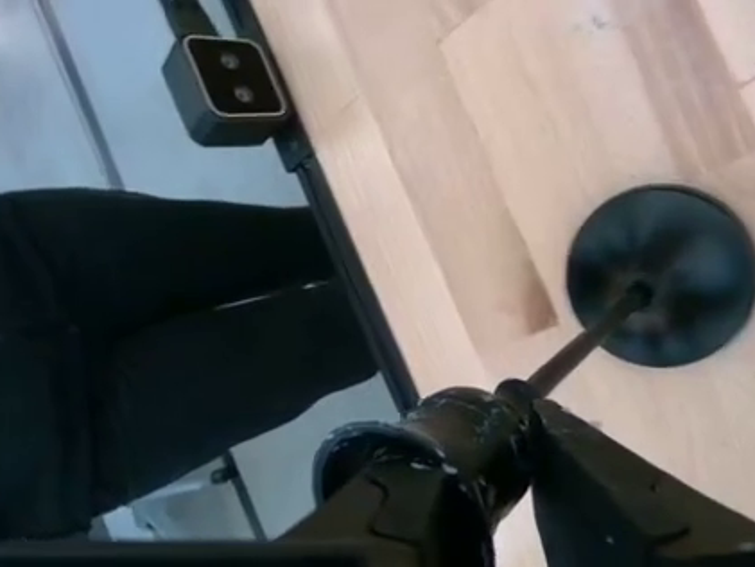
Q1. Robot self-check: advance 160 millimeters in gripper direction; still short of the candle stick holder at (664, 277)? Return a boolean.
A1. False

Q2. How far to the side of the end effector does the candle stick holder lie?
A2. Right 71 millimeters

